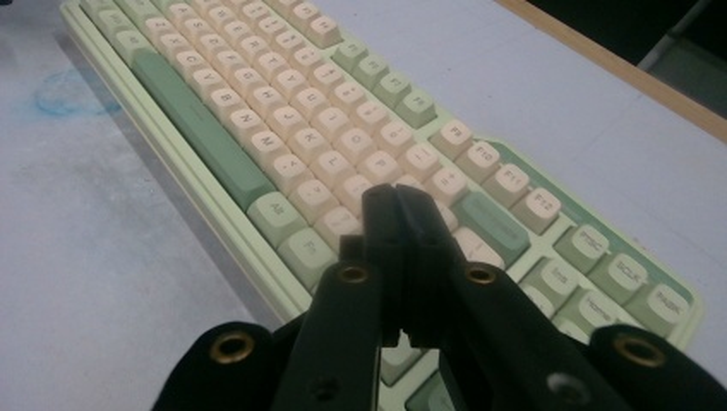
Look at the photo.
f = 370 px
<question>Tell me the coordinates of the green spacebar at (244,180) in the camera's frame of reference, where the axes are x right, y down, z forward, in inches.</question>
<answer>(-2.1, -0.5, 6.5)</answer>
